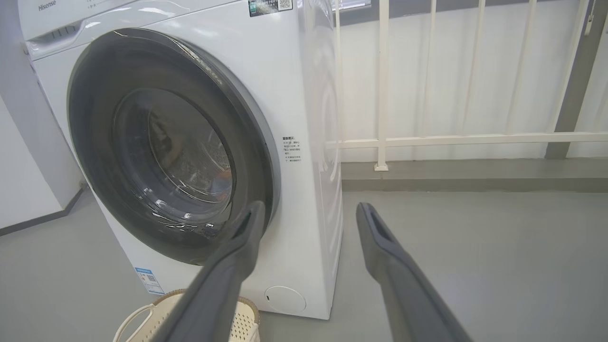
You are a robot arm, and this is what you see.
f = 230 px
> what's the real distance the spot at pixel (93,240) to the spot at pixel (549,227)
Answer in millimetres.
It comes to 1885 millimetres.
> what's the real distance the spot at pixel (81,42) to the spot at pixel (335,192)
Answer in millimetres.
It comes to 655 millimetres.
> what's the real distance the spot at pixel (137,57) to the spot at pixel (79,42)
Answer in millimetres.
It comes to 182 millimetres.
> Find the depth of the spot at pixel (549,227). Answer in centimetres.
Roughly 75.9 centimetres from the viewpoint.
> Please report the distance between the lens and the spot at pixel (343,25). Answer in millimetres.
Roughly 1026 millimetres from the viewpoint.
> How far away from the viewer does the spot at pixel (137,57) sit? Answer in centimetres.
Somewhere near 36.2 centimetres.
